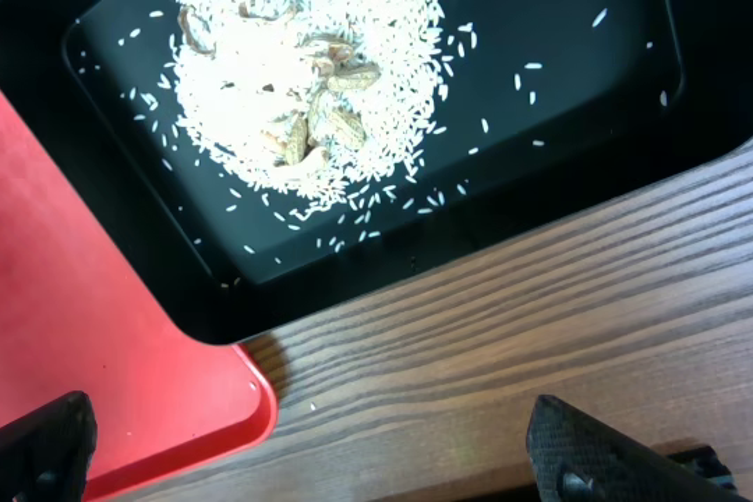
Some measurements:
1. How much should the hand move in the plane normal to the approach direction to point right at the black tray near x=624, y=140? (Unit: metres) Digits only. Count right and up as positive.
0.140, 0.032
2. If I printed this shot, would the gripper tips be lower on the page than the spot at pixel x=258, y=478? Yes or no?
no
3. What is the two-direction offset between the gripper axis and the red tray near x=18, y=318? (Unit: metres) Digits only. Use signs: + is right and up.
-0.206, -0.103
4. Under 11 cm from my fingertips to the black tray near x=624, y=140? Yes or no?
no
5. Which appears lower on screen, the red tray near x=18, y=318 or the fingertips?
the fingertips
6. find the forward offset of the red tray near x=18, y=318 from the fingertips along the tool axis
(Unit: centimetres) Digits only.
19.3
